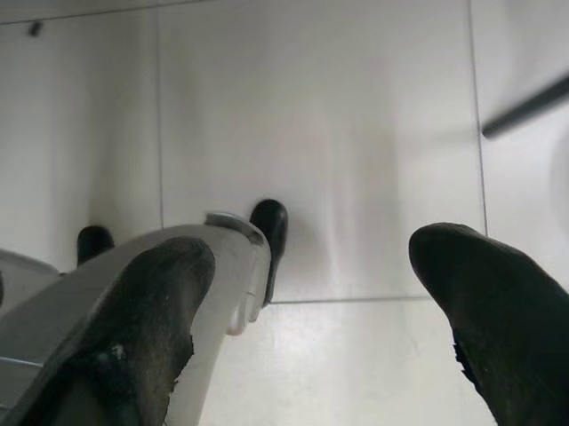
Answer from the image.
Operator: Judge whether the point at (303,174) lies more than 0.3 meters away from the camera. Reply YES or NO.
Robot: YES
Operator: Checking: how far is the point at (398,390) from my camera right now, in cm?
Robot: 60.9 centimeters
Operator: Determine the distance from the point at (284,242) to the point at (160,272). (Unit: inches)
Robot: 21.8 inches
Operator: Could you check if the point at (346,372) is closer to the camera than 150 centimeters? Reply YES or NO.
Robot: YES
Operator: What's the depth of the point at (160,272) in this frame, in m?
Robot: 0.077 meters
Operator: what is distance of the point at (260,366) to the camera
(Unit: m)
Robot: 0.639 meters
